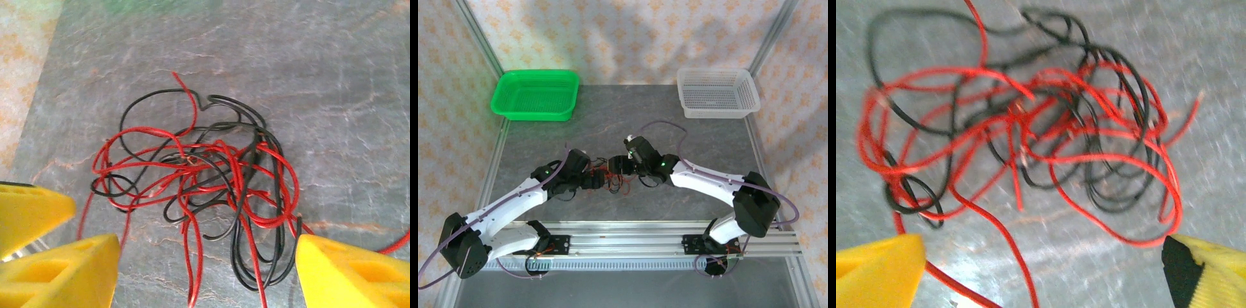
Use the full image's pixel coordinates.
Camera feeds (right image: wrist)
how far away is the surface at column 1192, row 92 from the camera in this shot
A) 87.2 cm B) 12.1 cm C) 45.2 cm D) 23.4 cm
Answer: D
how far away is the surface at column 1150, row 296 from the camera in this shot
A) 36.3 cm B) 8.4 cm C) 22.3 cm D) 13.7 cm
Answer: C
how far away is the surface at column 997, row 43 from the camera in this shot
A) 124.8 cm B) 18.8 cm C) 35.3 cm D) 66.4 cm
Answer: B
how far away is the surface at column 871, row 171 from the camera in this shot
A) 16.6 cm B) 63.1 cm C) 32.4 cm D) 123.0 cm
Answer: A
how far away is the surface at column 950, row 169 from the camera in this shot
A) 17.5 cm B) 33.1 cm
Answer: A
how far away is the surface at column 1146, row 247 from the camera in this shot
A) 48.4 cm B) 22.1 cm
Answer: B
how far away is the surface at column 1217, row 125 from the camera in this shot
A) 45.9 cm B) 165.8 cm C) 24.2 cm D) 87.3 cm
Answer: C
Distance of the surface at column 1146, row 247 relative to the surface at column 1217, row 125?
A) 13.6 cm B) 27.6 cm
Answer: A
